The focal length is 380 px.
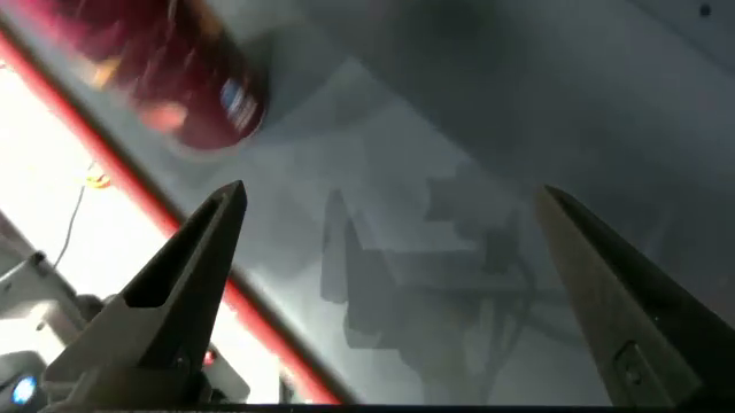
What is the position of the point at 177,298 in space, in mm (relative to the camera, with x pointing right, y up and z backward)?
(-38, -19, -76)

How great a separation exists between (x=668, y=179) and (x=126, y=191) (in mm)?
325

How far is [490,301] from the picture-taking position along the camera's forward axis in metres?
0.208

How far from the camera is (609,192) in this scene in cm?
21.9

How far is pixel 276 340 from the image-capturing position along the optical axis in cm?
20.8

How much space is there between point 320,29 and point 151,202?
0.154 meters

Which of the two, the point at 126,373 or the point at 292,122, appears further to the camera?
the point at 292,122

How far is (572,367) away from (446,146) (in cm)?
14.1

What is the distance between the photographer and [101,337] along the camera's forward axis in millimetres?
67

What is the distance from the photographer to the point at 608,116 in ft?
0.747

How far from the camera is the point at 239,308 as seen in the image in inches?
8.41

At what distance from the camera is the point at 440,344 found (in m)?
0.204

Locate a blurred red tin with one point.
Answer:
(196, 69)

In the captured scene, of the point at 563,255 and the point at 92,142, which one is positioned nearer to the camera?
the point at 563,255

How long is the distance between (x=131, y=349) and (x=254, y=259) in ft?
0.505

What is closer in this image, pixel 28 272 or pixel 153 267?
pixel 153 267

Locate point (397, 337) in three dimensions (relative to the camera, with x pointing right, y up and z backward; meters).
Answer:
(0.018, -0.073, -0.205)

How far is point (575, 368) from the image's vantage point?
200mm
